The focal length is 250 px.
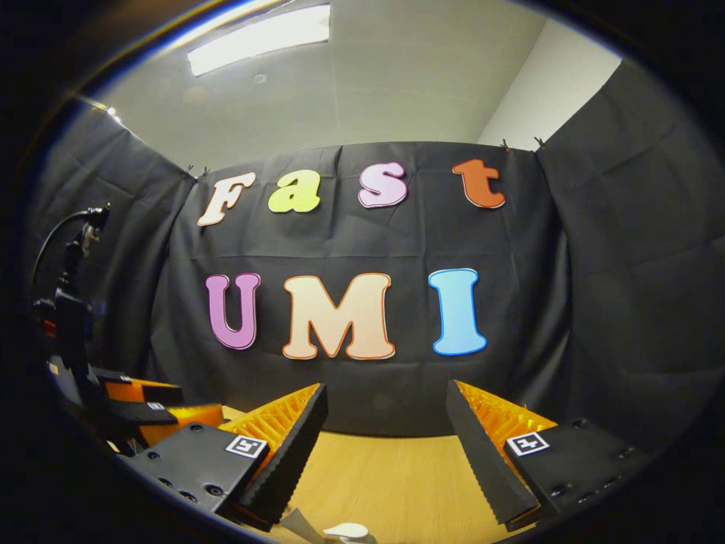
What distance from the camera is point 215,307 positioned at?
86.2 cm

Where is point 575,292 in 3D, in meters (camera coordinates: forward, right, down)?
(0.636, 0.780, 0.082)

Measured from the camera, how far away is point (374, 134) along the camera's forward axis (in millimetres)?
2226

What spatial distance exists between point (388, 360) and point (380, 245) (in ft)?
1.484

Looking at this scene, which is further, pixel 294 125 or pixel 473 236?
pixel 294 125

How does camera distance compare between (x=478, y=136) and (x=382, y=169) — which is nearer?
(x=382, y=169)

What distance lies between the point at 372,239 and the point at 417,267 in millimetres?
199

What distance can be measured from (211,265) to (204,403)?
71.3 centimetres

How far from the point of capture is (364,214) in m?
0.926

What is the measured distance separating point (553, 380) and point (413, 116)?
258.9 cm

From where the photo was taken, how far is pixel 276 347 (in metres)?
0.793

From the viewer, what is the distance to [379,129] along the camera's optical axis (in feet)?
7.030

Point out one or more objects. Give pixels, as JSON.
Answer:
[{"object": "wooden table", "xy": [390, 484]}]

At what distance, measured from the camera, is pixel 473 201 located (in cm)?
85.8

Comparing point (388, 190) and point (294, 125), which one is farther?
point (294, 125)

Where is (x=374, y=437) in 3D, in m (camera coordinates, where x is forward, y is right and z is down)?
(0.673, 0.022, 0.663)

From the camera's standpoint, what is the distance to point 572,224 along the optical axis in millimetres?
664

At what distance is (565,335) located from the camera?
0.630m
